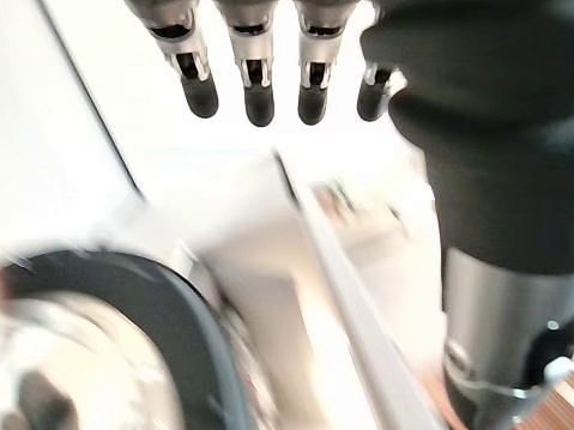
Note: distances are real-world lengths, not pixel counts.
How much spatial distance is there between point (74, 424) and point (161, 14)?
0.28 meters

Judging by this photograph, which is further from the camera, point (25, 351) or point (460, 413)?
point (25, 351)

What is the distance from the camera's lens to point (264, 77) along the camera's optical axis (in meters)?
0.16

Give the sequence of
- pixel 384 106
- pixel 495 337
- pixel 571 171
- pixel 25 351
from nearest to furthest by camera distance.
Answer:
pixel 571 171 → pixel 495 337 → pixel 384 106 → pixel 25 351

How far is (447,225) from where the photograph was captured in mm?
82

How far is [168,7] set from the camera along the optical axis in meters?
0.09

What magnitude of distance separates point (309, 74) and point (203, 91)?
0.04 meters

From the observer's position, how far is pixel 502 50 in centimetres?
5.6

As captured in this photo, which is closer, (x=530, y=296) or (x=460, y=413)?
(x=530, y=296)

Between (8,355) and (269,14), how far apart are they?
11.23 inches

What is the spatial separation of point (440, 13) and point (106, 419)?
0.30 meters

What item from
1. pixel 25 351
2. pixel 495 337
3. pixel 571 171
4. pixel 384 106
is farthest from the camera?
pixel 25 351

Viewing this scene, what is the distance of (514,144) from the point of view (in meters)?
0.06

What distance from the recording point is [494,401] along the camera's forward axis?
0.336ft

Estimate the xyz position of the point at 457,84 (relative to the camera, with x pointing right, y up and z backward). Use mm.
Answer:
(28, 21, -63)

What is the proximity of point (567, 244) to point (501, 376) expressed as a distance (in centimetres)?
4.4

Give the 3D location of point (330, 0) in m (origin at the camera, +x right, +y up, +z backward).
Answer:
(0.010, 0.050, -0.089)

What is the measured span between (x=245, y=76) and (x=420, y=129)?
0.10 meters

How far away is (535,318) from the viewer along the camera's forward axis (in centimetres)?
8.4

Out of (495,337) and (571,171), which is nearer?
(571,171)

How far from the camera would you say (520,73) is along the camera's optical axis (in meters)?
0.06

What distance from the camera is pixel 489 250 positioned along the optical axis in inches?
3.11

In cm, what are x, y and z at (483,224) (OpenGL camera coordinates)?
(3.9, -0.2, -7.6)
